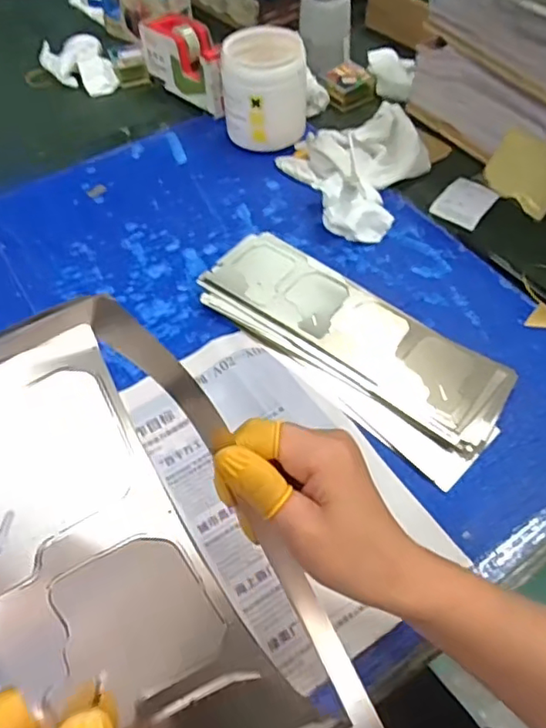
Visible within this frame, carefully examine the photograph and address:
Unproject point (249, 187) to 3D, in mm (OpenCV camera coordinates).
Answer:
(-26, -198, 649)

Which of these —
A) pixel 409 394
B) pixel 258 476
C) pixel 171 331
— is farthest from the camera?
pixel 171 331

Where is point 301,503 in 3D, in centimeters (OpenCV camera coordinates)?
(1.4, 6.8, 28.4)

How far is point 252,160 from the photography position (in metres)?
0.678

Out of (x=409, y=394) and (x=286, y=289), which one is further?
(x=286, y=289)

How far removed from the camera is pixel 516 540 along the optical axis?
41.6 cm

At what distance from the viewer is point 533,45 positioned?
1.795ft

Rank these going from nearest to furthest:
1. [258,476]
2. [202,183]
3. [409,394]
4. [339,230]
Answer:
[258,476] < [409,394] < [339,230] < [202,183]

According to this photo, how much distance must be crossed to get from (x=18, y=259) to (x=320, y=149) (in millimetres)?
342

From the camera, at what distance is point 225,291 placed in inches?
21.34

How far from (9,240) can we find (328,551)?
504 mm

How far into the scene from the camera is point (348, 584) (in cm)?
28.5

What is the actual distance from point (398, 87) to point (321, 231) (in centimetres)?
26.0

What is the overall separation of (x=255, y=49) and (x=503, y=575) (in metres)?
0.567

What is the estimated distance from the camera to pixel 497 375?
480mm

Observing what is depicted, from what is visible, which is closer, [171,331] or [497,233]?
[171,331]

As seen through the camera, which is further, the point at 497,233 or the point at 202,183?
the point at 202,183

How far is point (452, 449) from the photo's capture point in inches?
17.86

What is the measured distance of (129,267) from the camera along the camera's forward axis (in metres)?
0.586

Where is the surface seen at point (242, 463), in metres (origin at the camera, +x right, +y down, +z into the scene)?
(-0.015, 0.049, 0.284)

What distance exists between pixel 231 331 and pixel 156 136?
0.329 m

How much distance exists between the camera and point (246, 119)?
65.3cm

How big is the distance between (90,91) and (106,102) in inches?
1.33
